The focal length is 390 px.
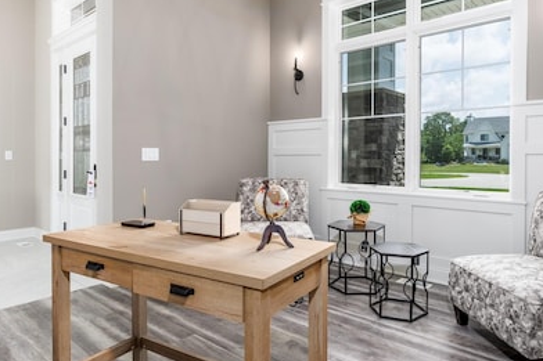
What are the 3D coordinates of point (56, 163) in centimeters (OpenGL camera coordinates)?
(-272, 23, -510)

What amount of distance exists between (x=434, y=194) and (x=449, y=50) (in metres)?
1.30

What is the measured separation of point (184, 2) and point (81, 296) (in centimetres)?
282

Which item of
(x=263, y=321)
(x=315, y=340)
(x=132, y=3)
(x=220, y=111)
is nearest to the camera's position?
(x=263, y=321)

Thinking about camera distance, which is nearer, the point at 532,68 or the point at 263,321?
the point at 263,321

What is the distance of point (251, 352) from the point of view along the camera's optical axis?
123cm

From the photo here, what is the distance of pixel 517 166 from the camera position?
2.90 m

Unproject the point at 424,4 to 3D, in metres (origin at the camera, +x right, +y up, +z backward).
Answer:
(1.43, 1.64, -3.42)

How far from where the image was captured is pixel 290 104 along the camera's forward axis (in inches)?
177

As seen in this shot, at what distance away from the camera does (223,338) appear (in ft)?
8.29

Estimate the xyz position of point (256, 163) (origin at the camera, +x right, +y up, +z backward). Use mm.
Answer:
(-156, 211, -4600)

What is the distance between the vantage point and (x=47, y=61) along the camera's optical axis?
5.12 m

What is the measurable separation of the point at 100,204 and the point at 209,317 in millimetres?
1450

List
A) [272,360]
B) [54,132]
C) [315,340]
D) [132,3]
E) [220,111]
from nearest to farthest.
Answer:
1. [315,340]
2. [272,360]
3. [132,3]
4. [220,111]
5. [54,132]

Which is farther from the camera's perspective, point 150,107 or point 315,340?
point 150,107

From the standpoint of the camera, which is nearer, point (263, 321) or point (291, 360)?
point (263, 321)

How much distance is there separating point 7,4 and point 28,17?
0.83 ft

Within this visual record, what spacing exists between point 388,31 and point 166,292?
3291 mm

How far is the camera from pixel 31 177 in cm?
549

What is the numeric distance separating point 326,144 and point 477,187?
1534mm

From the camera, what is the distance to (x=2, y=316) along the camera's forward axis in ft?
9.64

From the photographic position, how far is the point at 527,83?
281cm

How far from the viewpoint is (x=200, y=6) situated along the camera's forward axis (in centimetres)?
388
